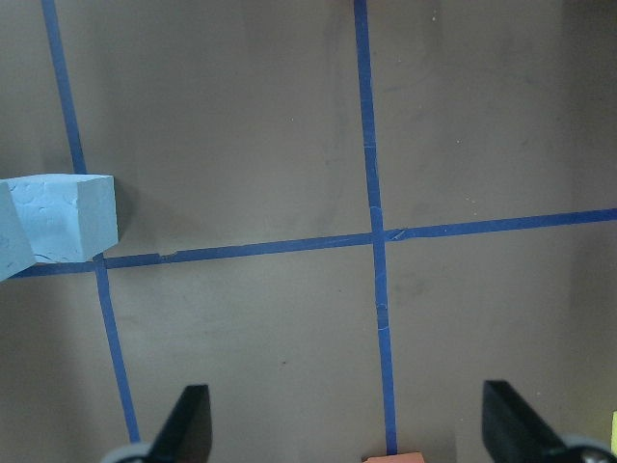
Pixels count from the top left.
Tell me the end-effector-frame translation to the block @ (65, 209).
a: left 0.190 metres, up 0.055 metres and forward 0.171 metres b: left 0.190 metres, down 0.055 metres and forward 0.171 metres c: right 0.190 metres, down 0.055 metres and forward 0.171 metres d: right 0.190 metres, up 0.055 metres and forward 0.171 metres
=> a
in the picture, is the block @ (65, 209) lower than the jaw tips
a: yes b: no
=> b
